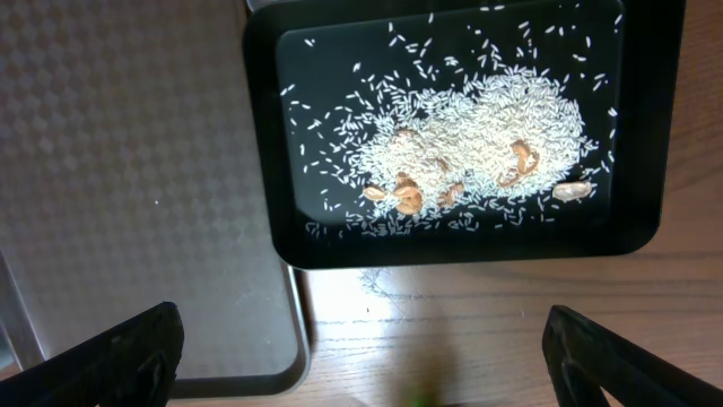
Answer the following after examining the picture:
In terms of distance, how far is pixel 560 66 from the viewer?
0.261 metres

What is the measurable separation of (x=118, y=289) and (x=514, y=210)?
36.5cm

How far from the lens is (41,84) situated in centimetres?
30.2

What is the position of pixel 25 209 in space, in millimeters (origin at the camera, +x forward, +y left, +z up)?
(332, 305, -7)

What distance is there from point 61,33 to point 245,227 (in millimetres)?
212

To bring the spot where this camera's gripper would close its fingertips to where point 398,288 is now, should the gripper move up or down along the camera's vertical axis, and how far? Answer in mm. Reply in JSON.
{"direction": "down", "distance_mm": 42}

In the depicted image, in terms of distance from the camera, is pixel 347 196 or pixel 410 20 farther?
pixel 347 196

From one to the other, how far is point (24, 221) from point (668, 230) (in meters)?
0.556

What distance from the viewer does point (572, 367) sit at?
0.084 meters

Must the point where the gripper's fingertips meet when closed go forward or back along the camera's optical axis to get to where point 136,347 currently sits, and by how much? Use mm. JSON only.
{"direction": "back", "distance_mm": 19}

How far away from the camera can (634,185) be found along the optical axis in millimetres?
262

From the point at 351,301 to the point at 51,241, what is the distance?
28.6 cm

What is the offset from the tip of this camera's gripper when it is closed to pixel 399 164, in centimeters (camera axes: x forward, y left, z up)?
(19.4, -3.3, 6.4)

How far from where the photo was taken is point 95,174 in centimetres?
31.7

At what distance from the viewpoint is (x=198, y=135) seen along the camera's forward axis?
300 mm

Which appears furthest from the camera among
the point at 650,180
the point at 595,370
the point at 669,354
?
the point at 669,354

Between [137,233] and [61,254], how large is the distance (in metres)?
0.084

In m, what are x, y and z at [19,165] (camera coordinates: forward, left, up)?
(0.321, 0.299, 0.032)

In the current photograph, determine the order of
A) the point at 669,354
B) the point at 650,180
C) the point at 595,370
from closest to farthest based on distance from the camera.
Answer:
the point at 595,370, the point at 650,180, the point at 669,354

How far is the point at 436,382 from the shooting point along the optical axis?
34.3 cm

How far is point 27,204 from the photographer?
33.0 centimetres

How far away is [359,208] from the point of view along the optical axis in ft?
0.996

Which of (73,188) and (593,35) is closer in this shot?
(593,35)

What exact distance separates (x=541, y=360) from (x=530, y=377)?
2.0cm

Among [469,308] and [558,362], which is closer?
[558,362]

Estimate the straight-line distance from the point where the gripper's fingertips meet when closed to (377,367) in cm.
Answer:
27.9

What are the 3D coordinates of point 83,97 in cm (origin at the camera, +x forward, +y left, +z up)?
(30.1, 22.8, 8.6)
